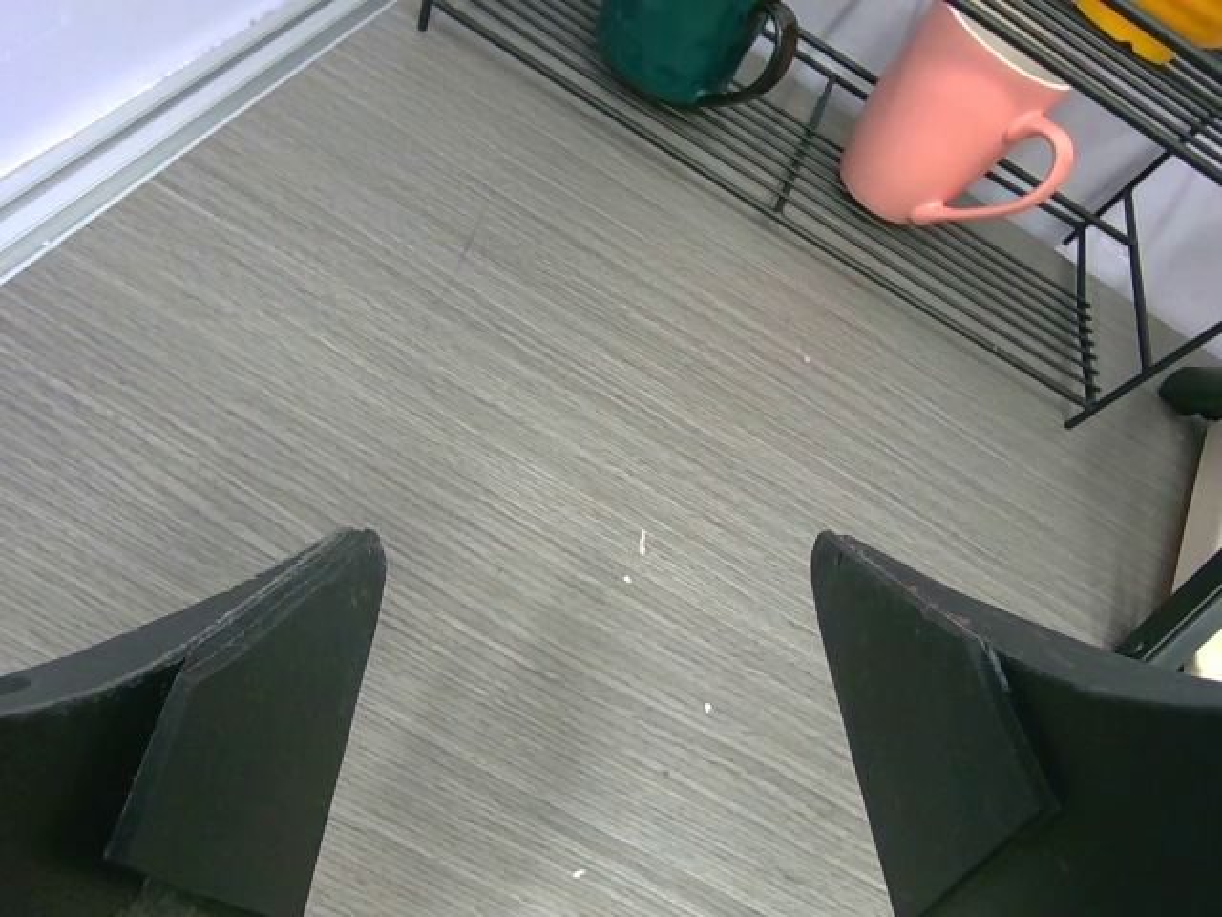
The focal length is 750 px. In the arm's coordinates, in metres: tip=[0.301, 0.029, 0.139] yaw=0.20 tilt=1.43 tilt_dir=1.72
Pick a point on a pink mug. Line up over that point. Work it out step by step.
Pink mug: pixel (961, 96)
Going straight down, the gripper lands at: (472, 697)
Offset right in the picture ≈ 0.185 m
Offset up in the picture ≈ 0.270 m
Picture right, in the arm's axes = (cos(yaw), sin(yaw)) = (cos(0.20), sin(0.20)) = (0.980, 0.199)
Picture up, in the arm's axes = (-sin(yaw), cos(yaw)) = (-0.199, 0.980)
Move = offset right × picture right + offset up × picture up = 0.185 × (0.980, 0.199) + 0.270 × (-0.199, 0.980) = (0.128, 0.301) m
New position = tip + move = (0.301, 0.029) + (0.128, 0.301) = (0.429, 0.330) m
Length of the move = √(0.128² + 0.301²) = 0.327 m
Lined up before the move (within 0.02 m)? 0.327 ≥ 0.02, so no
